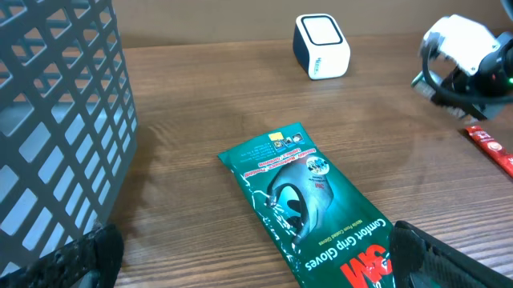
Give the end-effector-frame move to the grey basket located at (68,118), all three parts.
[A] right by 14 cm; up by 0 cm; forward by 11 cm [B] left by 14 cm; up by 0 cm; forward by 11 cm
Answer: [B] left by 14 cm; up by 0 cm; forward by 11 cm
Fingertips: closer than 10 cm to the packet located at (329,229)?
[A] No [B] Yes
Answer: [A] No
